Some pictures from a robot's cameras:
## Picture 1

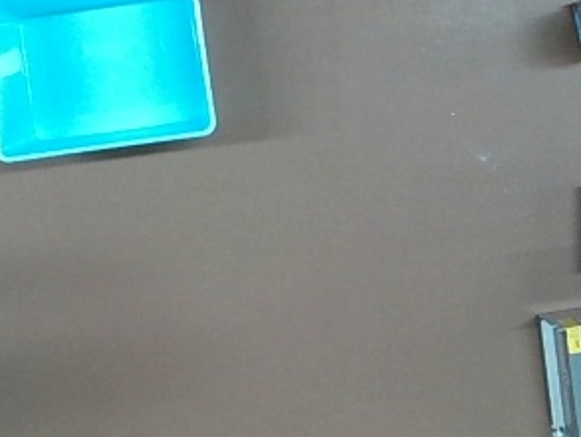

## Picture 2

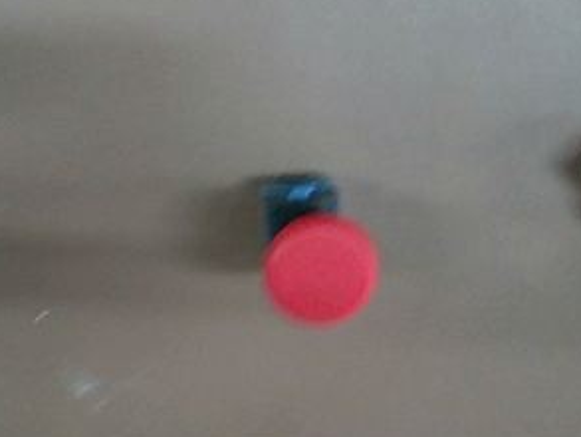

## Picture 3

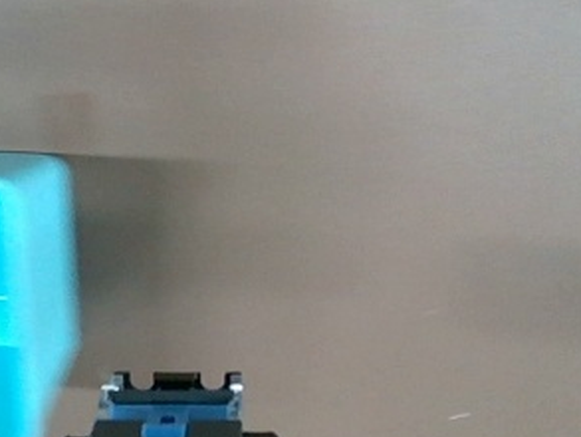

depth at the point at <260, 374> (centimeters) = 35.6
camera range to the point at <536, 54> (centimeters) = 30.7
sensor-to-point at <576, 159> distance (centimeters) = 31.9
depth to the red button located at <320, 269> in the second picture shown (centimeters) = 26.7
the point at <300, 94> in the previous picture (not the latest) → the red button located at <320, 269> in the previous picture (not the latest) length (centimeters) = 8.9
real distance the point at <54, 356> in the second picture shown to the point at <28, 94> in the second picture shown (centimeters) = 11.9
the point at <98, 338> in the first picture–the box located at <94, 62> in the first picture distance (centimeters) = 20.7
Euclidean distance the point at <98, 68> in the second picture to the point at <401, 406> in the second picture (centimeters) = 20.8
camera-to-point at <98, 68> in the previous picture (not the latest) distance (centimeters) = 30.8
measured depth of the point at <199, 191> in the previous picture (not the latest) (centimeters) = 32.8
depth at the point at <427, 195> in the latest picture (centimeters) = 32.6
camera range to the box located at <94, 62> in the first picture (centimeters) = 54.1
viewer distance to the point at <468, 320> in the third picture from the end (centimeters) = 59.2
